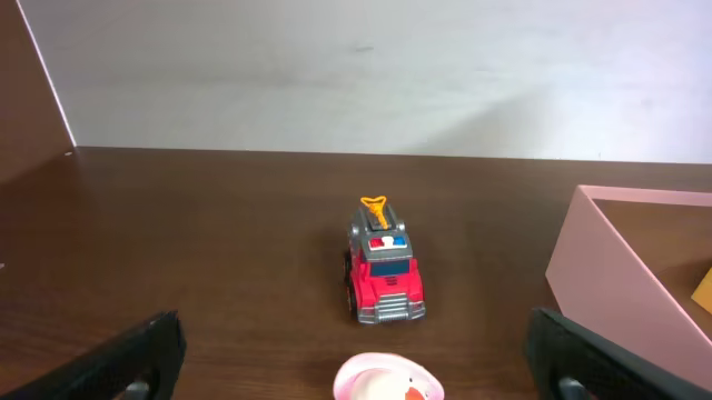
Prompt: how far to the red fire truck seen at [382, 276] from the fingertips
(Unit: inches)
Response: Approximately 8.1 inches

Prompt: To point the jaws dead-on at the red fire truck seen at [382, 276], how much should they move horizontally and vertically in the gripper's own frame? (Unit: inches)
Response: Right 0.8 inches, down 4.5 inches

